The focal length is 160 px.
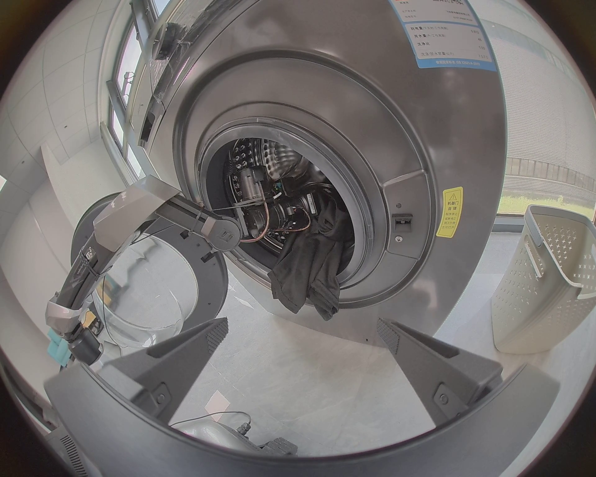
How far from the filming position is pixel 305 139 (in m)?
0.139

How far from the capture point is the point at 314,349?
48.2cm

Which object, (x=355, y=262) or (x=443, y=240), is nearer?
(x=443, y=240)

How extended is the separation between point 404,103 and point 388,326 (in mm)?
150

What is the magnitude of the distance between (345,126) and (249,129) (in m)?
0.102

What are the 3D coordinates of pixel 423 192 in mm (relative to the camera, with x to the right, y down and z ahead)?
(110, -41, 117)

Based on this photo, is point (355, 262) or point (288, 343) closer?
point (355, 262)

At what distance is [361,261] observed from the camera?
0.699 ft

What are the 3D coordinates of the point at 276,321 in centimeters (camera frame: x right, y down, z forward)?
(-9.4, 34.8, 62.9)

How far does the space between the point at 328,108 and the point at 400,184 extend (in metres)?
0.091

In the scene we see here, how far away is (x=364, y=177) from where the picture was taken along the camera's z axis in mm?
140

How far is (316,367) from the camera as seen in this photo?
0.432 metres

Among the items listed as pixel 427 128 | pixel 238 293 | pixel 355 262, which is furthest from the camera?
pixel 238 293

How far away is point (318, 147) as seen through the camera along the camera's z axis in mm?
139

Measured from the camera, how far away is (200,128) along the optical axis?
0.178 metres

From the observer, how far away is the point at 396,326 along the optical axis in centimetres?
7.6

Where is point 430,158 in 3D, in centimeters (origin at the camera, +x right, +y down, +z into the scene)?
(10.3, -6.2, 9.6)

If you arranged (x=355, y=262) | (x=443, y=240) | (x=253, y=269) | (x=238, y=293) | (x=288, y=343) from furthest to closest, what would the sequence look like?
(x=238, y=293) > (x=288, y=343) > (x=253, y=269) > (x=355, y=262) > (x=443, y=240)

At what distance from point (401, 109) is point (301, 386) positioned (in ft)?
2.104

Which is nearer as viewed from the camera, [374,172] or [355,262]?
[374,172]

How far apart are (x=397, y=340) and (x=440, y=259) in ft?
0.436

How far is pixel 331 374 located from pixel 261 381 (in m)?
0.249

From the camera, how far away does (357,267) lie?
0.738 ft
